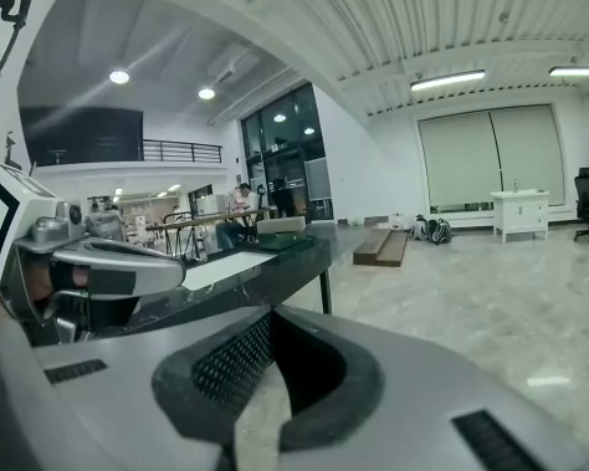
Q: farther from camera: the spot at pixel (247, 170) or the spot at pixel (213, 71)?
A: The spot at pixel (247, 170) is farther.
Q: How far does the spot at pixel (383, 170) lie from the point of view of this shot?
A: 4.16 m or so.
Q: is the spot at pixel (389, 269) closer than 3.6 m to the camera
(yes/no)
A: yes
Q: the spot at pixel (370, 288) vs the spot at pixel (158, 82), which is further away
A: Farther: the spot at pixel (158, 82)
